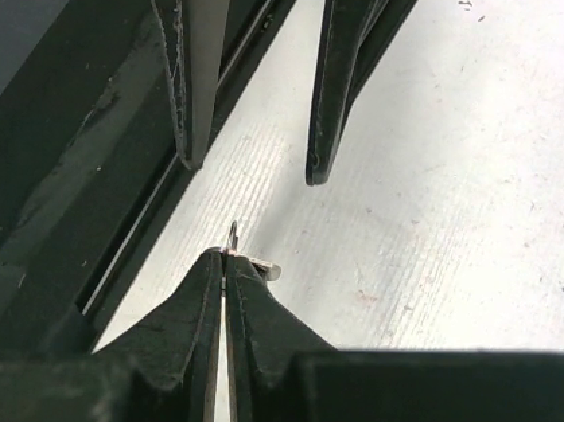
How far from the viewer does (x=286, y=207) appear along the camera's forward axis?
0.32m

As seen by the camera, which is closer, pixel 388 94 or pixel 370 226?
pixel 370 226

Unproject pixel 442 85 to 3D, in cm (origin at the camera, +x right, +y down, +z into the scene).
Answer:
(10.3, -8.1, 35.0)

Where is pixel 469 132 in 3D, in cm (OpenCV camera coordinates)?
(11.5, -4.9, 33.8)

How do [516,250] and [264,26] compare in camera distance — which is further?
[264,26]

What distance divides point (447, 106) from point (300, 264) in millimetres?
139

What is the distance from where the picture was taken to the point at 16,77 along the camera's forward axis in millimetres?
364

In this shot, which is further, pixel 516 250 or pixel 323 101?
pixel 516 250

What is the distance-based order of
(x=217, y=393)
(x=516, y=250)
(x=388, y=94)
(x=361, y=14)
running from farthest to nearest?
1. (x=388, y=94)
2. (x=516, y=250)
3. (x=217, y=393)
4. (x=361, y=14)

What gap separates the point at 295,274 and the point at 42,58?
0.24m

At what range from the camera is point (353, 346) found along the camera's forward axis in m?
0.29

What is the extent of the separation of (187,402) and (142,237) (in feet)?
0.86

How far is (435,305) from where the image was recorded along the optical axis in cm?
30.2

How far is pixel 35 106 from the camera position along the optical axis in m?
0.35

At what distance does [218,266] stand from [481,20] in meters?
0.31

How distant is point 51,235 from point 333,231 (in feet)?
0.57

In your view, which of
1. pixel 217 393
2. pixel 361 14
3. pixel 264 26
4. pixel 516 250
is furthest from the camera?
pixel 264 26

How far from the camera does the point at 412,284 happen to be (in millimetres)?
306

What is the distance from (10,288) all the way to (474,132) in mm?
302

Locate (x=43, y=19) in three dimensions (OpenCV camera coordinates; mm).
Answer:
(-179, -145, 381)

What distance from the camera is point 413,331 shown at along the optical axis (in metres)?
0.30

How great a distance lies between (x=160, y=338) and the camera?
0.282ft

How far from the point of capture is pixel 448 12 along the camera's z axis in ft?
1.21
